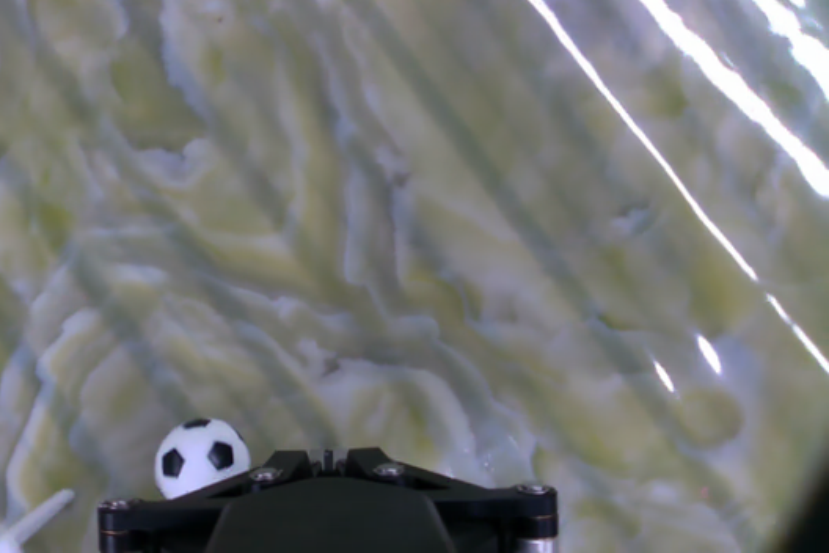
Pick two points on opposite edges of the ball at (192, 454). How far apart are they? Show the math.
Real span ≈ 3.3 cm
Endpoints: (156, 469), (241, 436)
Apparent span = √((241 − 156)² + (469 − 436)²) = 91 px
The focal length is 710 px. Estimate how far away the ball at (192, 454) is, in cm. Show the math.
Depth = focal length × real span / apparent span = 710 × 3.3 / 91 = 25.7 cm
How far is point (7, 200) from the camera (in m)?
0.292
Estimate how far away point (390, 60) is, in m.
0.293
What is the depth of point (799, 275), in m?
0.290
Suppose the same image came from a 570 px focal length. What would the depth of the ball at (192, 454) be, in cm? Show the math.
Depth = focal length × real span / apparent span = 570 × 3.3 / 91 = 20.7 cm
